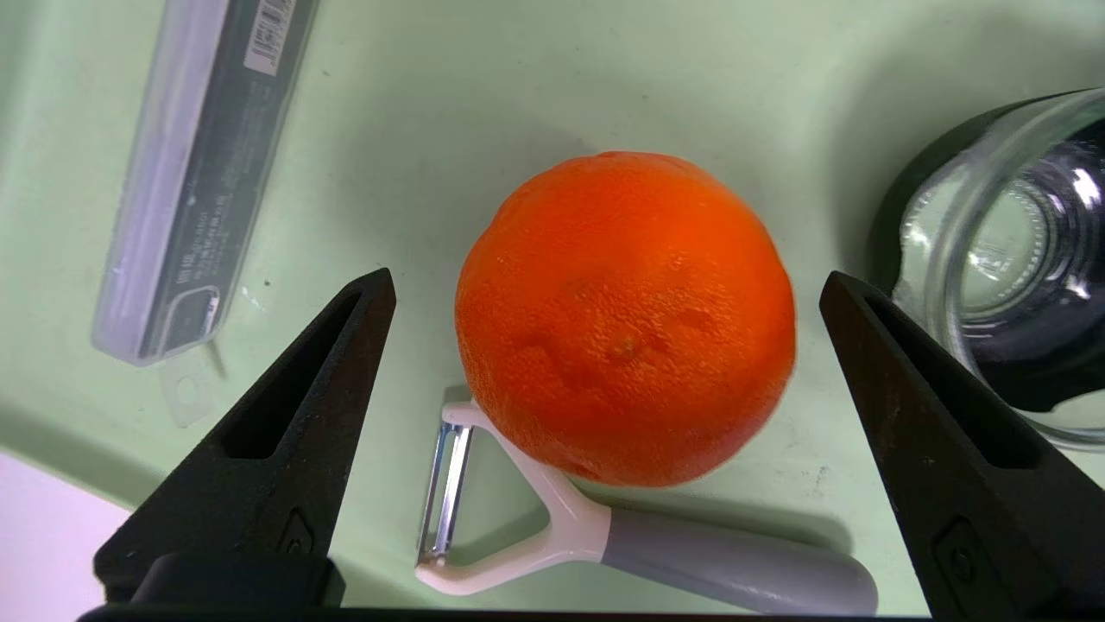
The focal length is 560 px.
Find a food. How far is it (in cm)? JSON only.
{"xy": [622, 314], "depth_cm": 9.3}
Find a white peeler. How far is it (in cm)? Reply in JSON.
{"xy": [552, 536], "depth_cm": 17.4}
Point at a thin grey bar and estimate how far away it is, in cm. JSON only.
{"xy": [186, 174], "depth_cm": 13.2}
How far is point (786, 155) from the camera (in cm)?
15.5
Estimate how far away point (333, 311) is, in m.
0.101
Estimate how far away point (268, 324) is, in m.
0.175
